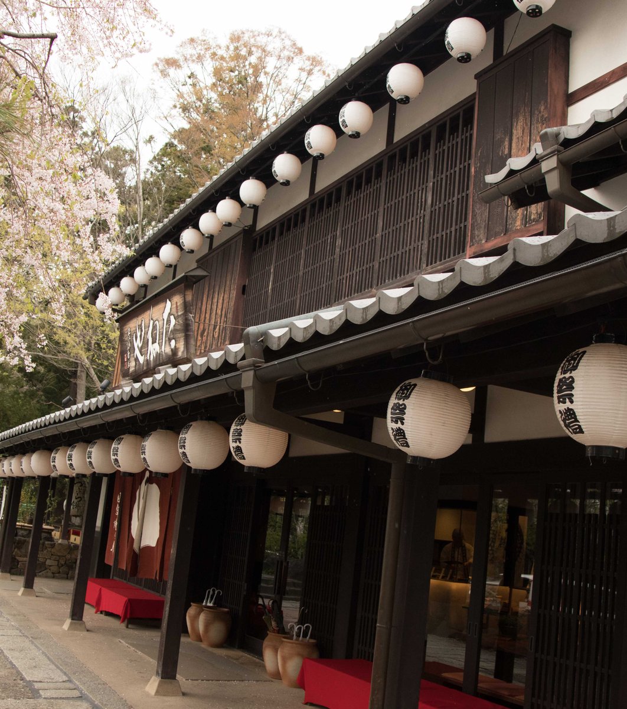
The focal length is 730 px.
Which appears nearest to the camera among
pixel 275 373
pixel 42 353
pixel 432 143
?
pixel 275 373

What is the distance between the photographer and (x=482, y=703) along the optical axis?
267 inches

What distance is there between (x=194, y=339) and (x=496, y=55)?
704cm

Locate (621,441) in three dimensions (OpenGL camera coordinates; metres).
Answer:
(1.56, -0.44, -3.69)

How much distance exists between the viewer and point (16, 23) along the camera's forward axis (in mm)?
10141

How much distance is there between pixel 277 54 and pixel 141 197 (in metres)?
8.55

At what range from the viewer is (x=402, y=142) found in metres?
8.48

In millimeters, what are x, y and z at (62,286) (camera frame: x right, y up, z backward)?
(-9148, 2489, -26562)

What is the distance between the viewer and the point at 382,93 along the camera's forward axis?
884cm

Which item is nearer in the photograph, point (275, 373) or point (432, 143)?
point (275, 373)

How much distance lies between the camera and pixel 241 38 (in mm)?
29172

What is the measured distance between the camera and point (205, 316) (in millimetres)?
13258

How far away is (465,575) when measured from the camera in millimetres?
8484

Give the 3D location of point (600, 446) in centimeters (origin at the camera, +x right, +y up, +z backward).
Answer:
(147, -48, -374)

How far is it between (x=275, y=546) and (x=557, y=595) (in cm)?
601

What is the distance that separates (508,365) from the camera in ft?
14.8

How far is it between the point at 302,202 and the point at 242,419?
474cm

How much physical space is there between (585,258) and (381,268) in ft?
17.7

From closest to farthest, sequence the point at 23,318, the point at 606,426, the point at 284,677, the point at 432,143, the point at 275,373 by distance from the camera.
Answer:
the point at 606,426 → the point at 275,373 → the point at 432,143 → the point at 284,677 → the point at 23,318

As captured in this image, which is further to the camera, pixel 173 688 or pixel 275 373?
pixel 173 688

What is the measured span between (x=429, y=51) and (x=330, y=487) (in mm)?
5793

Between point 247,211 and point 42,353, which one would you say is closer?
point 247,211

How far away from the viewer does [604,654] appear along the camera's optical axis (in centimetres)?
584
